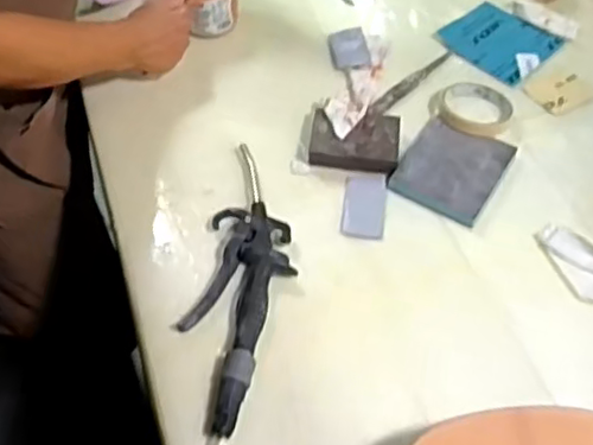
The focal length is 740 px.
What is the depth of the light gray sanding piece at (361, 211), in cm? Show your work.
Endpoints: (363, 174), (363, 239)
Actual size ≈ 6.9 cm
Size in pixels = 239 - 174 = 65 px
Distance from the camera = focal length · actual size / size in pixels = 740 · 6.9 / 65 = 78.6 cm
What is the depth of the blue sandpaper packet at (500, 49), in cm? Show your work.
Endpoints: (435, 36), (563, 44)
Actual size ≈ 16.5 cm
Size in pixels = √((563 - 435)² + (44 - 36)²) = 128 px
Distance from the camera = focal length · actual size / size in pixels = 740 · 16.5 / 128 = 95.4 cm
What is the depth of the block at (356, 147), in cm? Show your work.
Endpoints: (307, 137), (399, 146)
Actual size ≈ 10.4 cm
Size in pixels = √((399 - 307)² + (146 - 137)²) = 92 px
Distance from the camera = focal length · actual size / size in pixels = 740 · 10.4 / 92 = 83.7 cm
